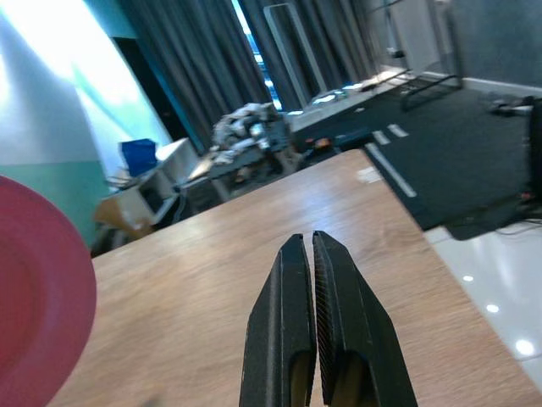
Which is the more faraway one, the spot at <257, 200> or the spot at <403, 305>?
the spot at <257, 200>
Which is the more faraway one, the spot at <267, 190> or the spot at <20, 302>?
the spot at <267, 190>
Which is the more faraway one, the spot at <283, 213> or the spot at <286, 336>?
the spot at <283, 213>
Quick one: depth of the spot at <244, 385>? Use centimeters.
6.4 centimetres
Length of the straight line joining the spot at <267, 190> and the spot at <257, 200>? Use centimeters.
3.2 centimetres
